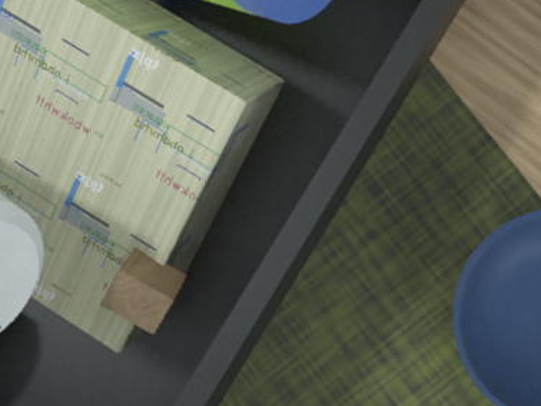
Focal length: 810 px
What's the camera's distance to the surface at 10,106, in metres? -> Around 0.394 m.
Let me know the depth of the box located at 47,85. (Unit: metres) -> Around 0.384 m.
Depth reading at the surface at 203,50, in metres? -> Around 0.389 m.
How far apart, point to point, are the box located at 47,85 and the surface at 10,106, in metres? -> Around 0.024 m.
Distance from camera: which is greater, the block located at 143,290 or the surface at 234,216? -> The surface at 234,216.
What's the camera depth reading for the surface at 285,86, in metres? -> Around 0.469 m.
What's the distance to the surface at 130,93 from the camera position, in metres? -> Around 0.372 m.
